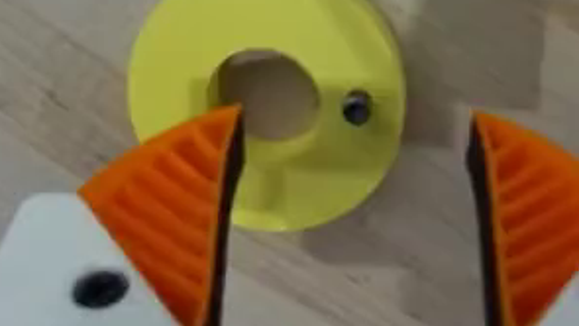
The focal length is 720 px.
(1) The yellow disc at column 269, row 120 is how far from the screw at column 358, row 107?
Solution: The distance is about 1.5 inches.
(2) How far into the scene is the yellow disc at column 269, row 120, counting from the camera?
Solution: About 9.5 inches from the camera.
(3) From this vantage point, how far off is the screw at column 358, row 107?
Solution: Estimated at 8.4 inches.
